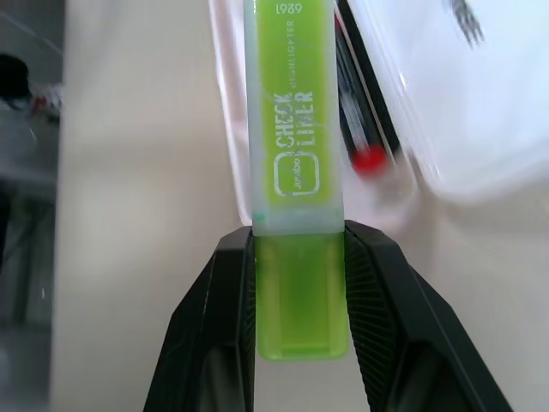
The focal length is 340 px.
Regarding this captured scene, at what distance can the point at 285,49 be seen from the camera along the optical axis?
3.37 inches

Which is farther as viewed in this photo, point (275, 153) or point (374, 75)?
point (374, 75)

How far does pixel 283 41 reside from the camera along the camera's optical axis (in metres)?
0.09

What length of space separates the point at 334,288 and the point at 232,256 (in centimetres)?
3.1

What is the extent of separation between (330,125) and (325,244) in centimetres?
3.1

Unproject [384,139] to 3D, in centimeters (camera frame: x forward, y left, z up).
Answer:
(19.0, -6.4, 3.7)

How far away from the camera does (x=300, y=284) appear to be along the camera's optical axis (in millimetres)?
88

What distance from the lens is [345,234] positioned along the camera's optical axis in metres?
0.09

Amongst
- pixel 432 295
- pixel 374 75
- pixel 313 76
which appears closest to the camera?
pixel 432 295

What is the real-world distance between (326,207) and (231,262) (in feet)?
0.10

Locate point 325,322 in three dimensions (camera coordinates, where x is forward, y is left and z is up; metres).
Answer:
(0.089, -0.015, -0.031)

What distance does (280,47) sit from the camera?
0.09 metres

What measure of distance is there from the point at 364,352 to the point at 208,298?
0.123 ft

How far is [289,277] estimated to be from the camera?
8.8 cm

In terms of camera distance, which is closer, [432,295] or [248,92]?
[432,295]

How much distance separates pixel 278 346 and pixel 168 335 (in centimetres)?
3.9

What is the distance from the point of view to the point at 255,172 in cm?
8.9

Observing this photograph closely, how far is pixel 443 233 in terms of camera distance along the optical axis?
0.579 ft

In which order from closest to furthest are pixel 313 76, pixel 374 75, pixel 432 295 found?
1. pixel 432 295
2. pixel 313 76
3. pixel 374 75

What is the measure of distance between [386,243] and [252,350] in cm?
3.7

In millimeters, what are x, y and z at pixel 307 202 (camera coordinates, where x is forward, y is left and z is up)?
(87, -9, 1)

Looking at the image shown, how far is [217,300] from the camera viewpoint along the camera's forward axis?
6.4cm

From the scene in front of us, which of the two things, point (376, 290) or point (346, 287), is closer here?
point (376, 290)
